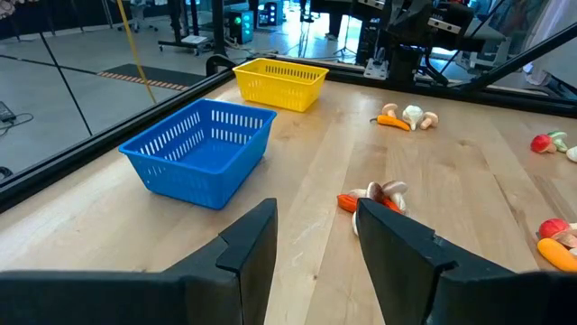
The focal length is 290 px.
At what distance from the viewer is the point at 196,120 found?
0.39 metres

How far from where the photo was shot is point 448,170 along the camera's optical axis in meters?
0.39

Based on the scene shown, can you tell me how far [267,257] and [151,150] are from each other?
280 millimetres

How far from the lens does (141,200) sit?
30.3 centimetres

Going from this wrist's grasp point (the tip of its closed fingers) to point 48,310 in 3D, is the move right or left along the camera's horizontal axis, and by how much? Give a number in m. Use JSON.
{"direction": "left", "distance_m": 0.040}

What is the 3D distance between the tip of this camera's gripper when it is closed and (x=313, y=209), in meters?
0.20

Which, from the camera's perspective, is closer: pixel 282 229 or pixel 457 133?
pixel 282 229

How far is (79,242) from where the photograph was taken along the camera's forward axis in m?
0.25

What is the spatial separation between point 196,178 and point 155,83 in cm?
311.5

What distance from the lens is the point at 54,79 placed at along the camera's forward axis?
2.98 metres

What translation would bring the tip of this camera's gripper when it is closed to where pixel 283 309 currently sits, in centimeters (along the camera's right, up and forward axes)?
(-1.5, -8.6, 10.4)

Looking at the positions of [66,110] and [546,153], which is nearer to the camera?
[546,153]

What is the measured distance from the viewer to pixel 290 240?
0.885 feet

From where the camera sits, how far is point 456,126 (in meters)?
0.51

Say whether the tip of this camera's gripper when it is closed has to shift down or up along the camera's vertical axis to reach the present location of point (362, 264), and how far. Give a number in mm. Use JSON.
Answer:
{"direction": "down", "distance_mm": 66}

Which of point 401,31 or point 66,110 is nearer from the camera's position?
point 401,31

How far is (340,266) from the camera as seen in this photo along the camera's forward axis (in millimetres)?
249

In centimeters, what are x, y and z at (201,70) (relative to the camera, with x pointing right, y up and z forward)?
(-105.2, 111.3, 343.3)

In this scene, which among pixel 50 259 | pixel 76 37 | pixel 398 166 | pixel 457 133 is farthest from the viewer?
pixel 76 37

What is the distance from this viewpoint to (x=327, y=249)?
26.3 cm

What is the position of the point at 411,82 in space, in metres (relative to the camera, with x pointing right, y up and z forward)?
(0.271, 0.185, 0.652)

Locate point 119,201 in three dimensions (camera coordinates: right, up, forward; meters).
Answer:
(-0.177, -0.037, 0.299)

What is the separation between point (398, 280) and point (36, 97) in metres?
3.46

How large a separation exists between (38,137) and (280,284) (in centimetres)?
251.0

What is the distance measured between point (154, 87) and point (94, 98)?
530 millimetres

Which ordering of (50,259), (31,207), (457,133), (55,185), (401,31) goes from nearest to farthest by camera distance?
(50,259) < (31,207) < (55,185) < (401,31) < (457,133)

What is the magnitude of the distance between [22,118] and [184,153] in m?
2.70
